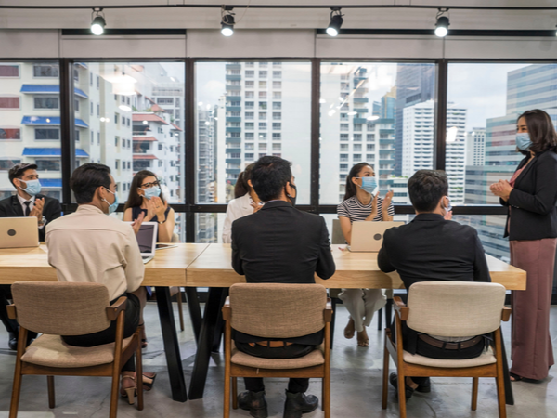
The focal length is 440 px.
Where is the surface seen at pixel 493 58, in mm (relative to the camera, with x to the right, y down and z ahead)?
(2236, -1560, 4566)

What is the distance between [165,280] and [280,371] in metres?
0.87

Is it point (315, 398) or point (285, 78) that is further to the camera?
point (285, 78)

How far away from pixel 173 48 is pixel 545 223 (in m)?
3.75

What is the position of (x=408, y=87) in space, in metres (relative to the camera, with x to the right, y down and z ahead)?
(1.39, -1.29, 4.68)

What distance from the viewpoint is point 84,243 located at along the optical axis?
2094mm

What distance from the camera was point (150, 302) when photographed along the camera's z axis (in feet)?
15.6

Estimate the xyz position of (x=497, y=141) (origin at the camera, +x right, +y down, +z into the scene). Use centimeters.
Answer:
(234, -72, 471)

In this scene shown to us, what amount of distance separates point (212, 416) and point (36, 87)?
400 cm

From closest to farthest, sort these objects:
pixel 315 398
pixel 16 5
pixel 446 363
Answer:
pixel 446 363 → pixel 315 398 → pixel 16 5

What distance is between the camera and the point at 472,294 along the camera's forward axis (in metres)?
1.93

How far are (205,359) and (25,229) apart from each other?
161cm

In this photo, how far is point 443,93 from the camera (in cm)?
460

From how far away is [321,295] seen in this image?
194cm

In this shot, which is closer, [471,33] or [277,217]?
[277,217]

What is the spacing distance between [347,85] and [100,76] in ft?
8.71

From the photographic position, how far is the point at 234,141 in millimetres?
4766

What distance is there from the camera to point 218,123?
15.5ft

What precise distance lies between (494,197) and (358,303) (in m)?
2.35

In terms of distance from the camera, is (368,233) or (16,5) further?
(16,5)

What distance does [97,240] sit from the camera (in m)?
2.10

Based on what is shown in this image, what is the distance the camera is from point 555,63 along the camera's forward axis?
15.1 ft

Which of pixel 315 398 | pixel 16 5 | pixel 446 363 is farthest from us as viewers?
pixel 16 5
